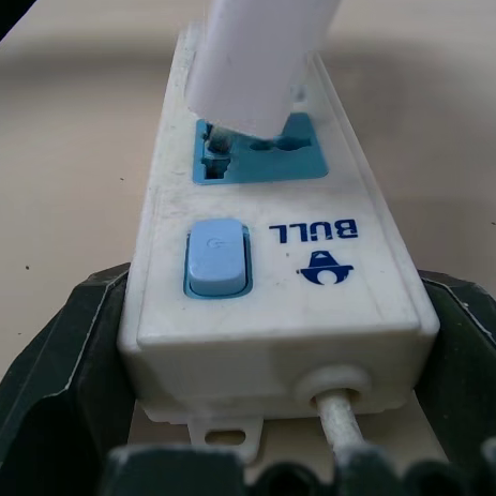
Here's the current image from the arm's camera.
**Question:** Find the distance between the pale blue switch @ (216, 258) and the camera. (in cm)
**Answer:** 7.7 cm

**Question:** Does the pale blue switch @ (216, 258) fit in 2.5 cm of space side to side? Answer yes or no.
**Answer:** yes

